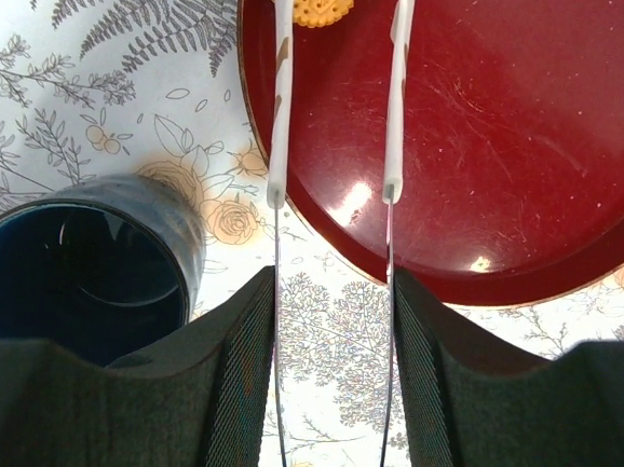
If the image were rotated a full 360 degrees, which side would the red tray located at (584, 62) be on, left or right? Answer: right
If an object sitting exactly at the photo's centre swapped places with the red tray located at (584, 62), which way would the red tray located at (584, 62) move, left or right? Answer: left
